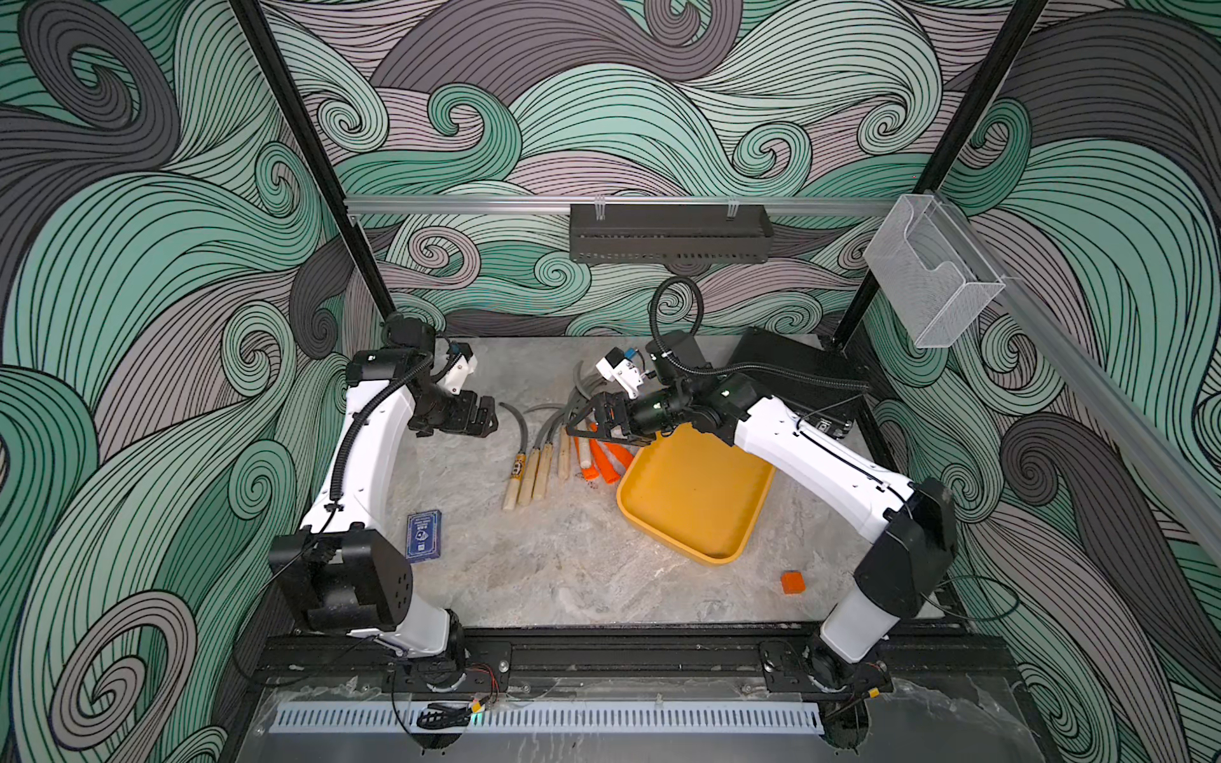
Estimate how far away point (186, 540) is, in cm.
63.4
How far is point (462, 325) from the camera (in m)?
1.24
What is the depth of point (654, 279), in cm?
115.0
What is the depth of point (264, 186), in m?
0.78
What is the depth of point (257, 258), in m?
0.76
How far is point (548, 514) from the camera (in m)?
0.93
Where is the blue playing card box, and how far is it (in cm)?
(424, 528), 88.4 cm
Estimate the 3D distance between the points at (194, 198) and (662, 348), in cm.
67.7
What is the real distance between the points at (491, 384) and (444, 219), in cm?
39.4
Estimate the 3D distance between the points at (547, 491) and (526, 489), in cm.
4.5
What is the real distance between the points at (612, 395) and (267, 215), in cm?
66.4
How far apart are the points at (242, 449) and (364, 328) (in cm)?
43.5
